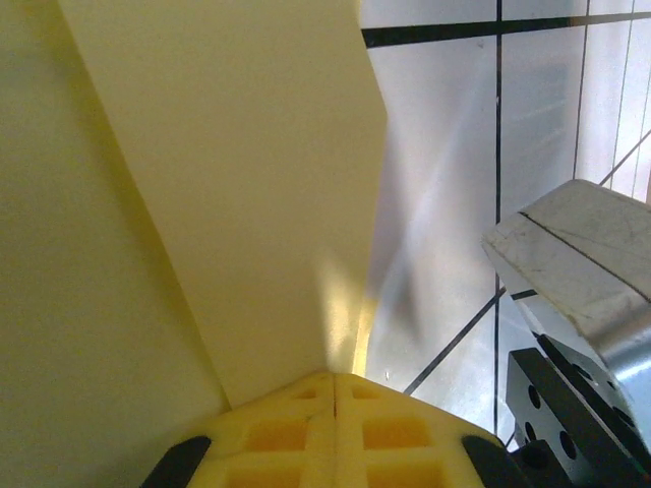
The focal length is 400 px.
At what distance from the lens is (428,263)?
122 mm

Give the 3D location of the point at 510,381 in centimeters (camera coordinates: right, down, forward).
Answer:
(6.3, 4.6, 13.4)

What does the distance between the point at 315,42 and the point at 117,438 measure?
0.253 feet

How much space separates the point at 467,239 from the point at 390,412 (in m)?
0.083

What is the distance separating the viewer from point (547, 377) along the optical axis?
120 mm

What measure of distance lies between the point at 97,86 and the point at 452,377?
141 mm

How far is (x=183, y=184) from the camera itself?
63 mm

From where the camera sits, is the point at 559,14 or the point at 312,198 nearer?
the point at 312,198

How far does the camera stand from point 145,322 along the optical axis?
6.2 centimetres

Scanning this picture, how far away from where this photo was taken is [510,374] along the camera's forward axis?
13.3 centimetres

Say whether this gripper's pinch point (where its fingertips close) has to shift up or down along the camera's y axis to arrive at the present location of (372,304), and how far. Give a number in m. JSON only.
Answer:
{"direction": "up", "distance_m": 0.019}

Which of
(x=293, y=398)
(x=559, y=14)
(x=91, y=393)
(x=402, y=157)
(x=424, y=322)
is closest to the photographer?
(x=91, y=393)

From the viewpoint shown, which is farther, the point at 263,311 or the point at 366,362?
the point at 366,362

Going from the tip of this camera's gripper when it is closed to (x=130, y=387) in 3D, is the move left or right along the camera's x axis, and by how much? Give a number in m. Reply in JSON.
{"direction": "left", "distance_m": 0.032}

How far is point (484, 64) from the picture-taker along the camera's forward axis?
12.6 centimetres

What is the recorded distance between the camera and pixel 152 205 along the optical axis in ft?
0.197

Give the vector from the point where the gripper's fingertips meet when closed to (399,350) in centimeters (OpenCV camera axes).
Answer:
(2.1, -0.4, 2.4)

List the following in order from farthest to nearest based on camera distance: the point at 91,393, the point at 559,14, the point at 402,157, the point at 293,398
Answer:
the point at 559,14 → the point at 402,157 → the point at 293,398 → the point at 91,393

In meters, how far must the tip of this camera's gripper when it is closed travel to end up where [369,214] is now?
0.043

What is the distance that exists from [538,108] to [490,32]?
5.5 centimetres

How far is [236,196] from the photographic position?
0.230 ft

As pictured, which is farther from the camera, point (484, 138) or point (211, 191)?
point (484, 138)

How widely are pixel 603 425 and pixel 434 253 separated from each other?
64 millimetres

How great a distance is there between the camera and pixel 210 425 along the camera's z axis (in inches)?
2.68

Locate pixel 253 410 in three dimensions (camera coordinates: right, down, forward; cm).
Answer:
(-1.3, 3.0, 7.3)

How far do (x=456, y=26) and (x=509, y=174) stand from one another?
6.5cm

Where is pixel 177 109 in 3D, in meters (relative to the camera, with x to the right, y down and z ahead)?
(-0.022, -0.021, 0.060)
